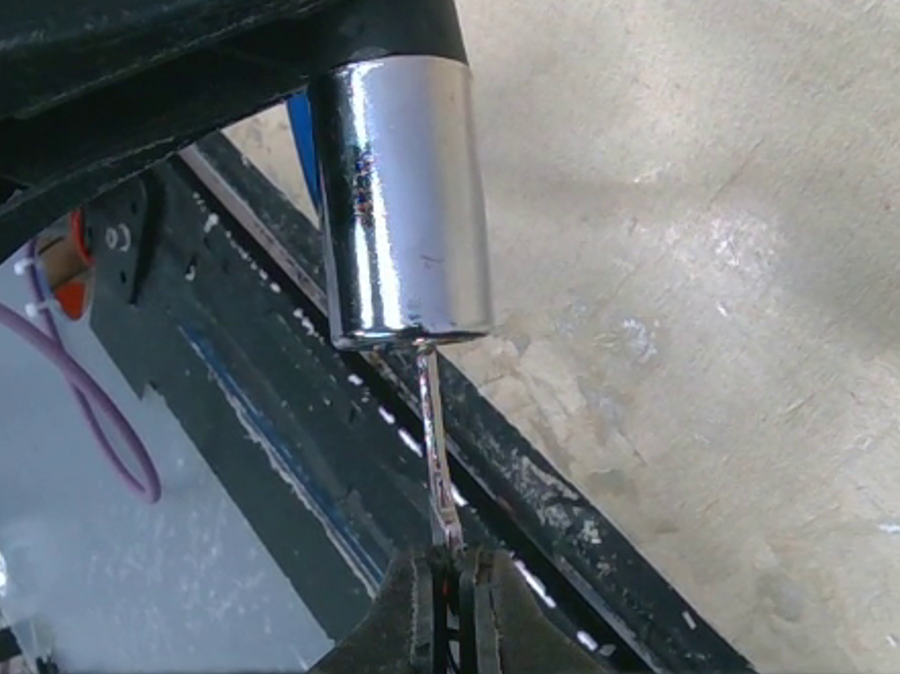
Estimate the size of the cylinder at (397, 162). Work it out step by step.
Physical span: about 4.1 cm
Opposite edges: (388, 56), (414, 345)
Span in the image = sqrt((414 - 388)^2 + (345 - 56)^2) = 290 px
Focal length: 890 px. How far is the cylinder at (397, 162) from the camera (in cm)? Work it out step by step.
Depth = focal length * physical span / span in the image = 890 * 4.1 / 290 = 12.6 cm
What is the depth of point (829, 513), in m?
0.21
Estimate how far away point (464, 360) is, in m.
0.29
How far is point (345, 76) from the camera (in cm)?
12.5
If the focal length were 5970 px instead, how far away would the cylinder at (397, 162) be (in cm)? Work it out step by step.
Depth = focal length * physical span / span in the image = 5970 * 4.1 / 290 = 84.4 cm
